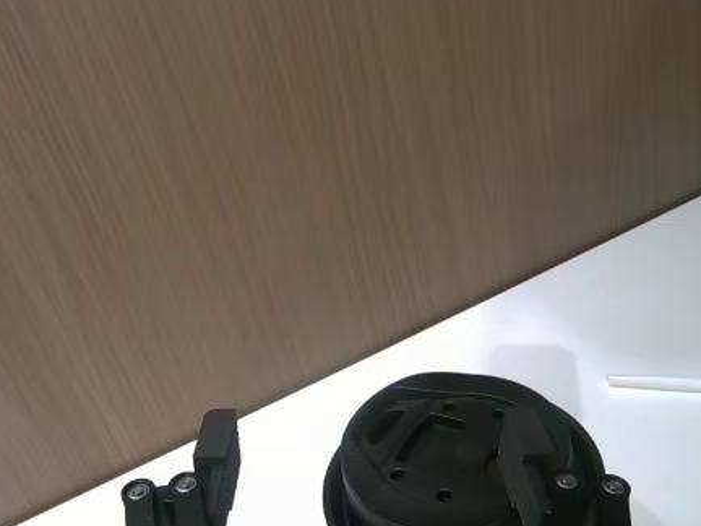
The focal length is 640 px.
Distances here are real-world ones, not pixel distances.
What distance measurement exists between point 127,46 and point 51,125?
5.5 centimetres

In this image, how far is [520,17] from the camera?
42.0cm

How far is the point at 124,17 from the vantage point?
319 mm

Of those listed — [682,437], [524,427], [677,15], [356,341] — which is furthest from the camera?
[677,15]

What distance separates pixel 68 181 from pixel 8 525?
0.695 ft

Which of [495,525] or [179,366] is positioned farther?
[179,366]

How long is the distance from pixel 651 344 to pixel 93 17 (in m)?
0.360

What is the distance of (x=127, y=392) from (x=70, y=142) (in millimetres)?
149

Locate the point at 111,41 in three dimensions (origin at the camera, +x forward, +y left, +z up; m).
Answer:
(0.320, 0.118, 0.109)

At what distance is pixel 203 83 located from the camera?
34.6 centimetres

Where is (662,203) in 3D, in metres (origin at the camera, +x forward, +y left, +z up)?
(0.540, -0.263, 0.049)

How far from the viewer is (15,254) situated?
329 millimetres

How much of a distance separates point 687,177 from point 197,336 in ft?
1.393

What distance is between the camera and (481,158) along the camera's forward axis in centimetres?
44.2

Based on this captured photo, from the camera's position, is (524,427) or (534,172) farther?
(534,172)

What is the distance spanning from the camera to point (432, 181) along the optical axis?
43.0 cm

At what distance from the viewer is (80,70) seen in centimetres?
31.8

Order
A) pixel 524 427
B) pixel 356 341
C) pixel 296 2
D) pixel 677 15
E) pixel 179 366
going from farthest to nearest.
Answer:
1. pixel 677 15
2. pixel 356 341
3. pixel 179 366
4. pixel 296 2
5. pixel 524 427

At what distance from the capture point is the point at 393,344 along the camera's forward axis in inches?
18.01

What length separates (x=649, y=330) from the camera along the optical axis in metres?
0.401

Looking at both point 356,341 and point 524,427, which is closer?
point 524,427

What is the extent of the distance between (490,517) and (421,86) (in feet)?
0.953

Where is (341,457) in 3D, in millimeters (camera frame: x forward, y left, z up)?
(200, 3, -62)
